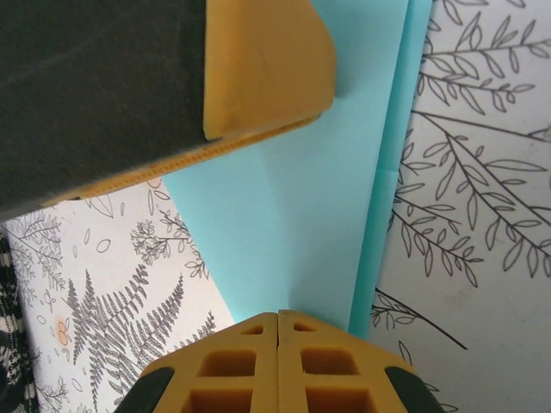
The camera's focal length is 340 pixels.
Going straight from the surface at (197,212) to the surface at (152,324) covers 5.8 cm.
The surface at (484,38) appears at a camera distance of 6.8 cm.
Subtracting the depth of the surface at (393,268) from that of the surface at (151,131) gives -3.7 cm.
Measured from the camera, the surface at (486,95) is 6.9 cm away.
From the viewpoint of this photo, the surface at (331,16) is 8.1 cm away.
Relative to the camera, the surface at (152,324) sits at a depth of 14.1 cm.
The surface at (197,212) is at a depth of 11.7 cm.
